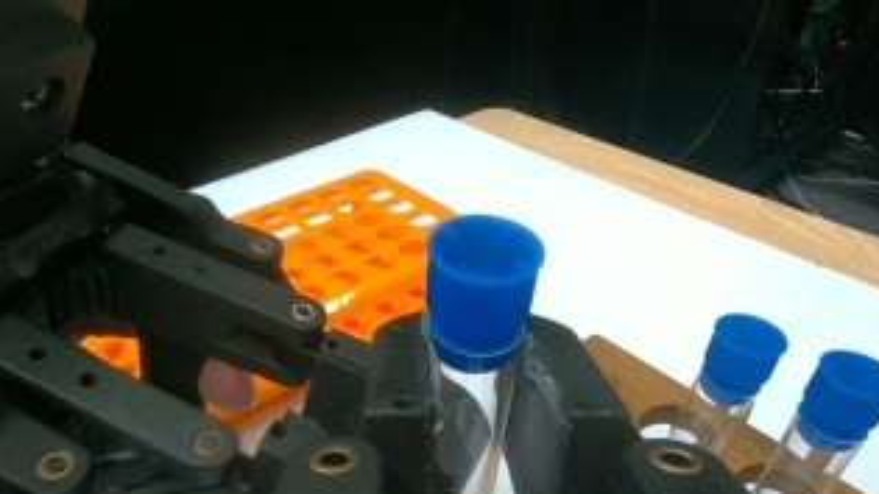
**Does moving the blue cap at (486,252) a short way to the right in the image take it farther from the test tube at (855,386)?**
No

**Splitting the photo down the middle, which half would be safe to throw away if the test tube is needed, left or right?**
Left

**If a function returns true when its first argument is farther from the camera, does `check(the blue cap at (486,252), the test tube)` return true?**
No

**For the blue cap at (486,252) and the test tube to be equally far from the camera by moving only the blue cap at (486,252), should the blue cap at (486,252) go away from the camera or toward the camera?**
Away from the camera

